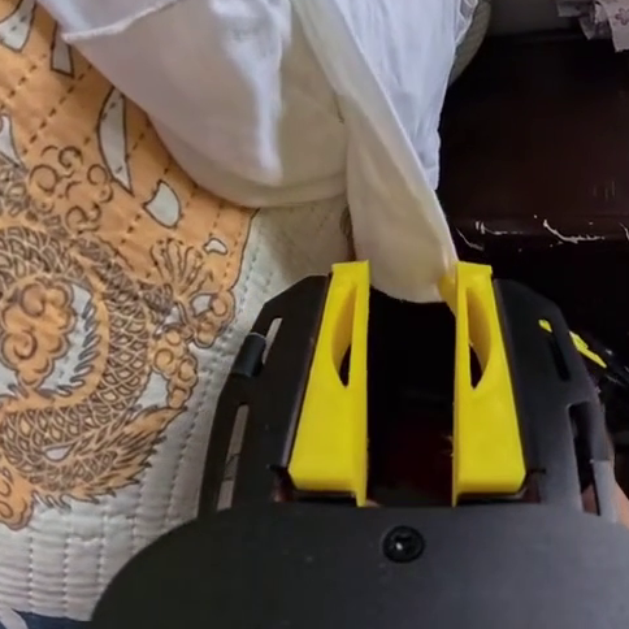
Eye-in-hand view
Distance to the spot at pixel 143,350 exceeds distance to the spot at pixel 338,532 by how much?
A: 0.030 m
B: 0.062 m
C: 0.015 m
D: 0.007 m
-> B
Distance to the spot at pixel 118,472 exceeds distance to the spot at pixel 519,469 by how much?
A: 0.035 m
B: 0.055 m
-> B
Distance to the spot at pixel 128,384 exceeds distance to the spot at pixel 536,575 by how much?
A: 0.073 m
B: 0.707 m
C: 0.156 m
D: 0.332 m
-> A
